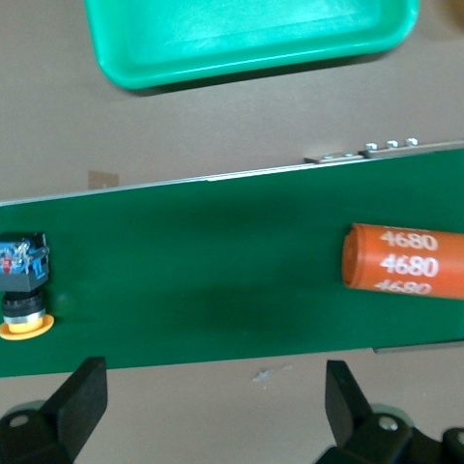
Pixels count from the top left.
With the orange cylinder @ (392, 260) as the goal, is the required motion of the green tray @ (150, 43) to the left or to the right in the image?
right
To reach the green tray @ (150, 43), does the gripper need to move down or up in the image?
up
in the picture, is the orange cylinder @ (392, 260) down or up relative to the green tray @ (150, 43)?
down
